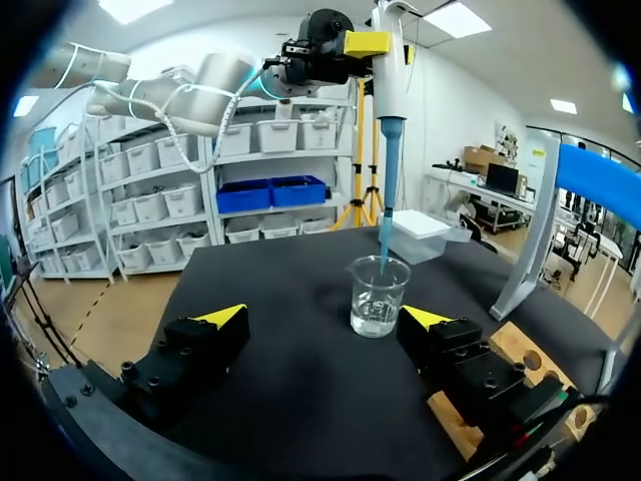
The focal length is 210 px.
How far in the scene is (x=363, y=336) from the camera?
9.04 inches

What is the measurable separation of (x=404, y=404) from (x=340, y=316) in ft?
0.477

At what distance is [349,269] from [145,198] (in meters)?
1.819

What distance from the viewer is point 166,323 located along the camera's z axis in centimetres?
22.0

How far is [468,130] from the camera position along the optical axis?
2467mm

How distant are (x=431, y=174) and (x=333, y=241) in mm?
2093

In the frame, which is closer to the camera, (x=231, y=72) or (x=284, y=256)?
(x=231, y=72)

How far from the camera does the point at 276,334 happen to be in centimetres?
23.3

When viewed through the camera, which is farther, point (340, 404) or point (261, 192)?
point (261, 192)

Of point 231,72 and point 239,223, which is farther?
point 239,223

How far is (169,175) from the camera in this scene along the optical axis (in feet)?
5.283

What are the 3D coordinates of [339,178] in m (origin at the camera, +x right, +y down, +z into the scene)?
(0.146, -0.560, 2.106)

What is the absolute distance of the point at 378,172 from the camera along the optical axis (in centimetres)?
231.7

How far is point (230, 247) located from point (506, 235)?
11.243 feet

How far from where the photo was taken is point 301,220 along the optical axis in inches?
81.10

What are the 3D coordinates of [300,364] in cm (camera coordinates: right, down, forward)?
(-2.5, 13.8, 19.3)

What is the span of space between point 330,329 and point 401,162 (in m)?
2.447

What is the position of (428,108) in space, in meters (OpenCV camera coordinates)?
(1.358, -1.643, 2.182)

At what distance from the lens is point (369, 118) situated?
2010 millimetres

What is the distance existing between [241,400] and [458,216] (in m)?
2.870

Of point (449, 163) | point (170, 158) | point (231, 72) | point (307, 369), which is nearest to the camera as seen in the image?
point (307, 369)

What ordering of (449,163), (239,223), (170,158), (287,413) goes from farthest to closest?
1. (449,163)
2. (239,223)
3. (170,158)
4. (287,413)

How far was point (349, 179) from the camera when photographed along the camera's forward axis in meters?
2.162
